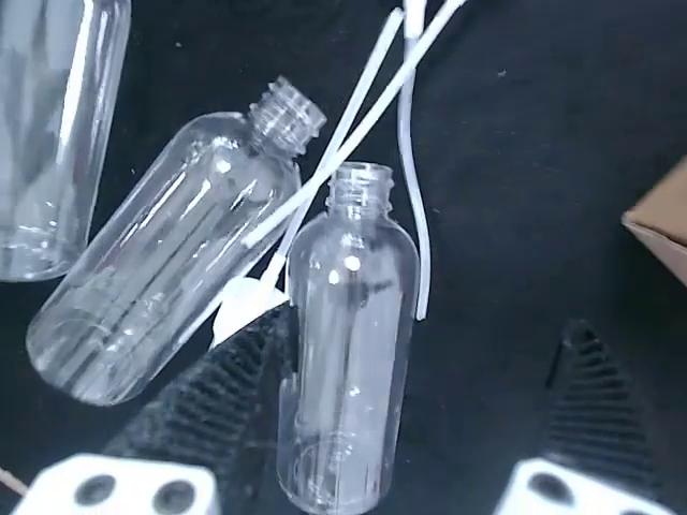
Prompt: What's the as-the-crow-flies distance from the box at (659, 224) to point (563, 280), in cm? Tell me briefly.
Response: The segment joining the box at (659, 224) and point (563, 280) has a length of 3.5 centimeters.

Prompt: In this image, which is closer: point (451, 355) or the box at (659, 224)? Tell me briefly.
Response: Depth-wise, of point (451, 355) and the box at (659, 224), the nearer is the box at (659, 224).

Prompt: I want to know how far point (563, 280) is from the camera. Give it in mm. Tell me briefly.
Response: Point (563, 280) sits 174 millimeters from the camera.

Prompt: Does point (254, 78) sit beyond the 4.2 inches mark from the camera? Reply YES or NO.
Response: YES

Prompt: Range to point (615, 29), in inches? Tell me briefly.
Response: The range from the camera to point (615, 29) is 5.9 inches.

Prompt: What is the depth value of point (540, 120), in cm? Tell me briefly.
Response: The range from the camera to point (540, 120) is 15.8 centimeters.

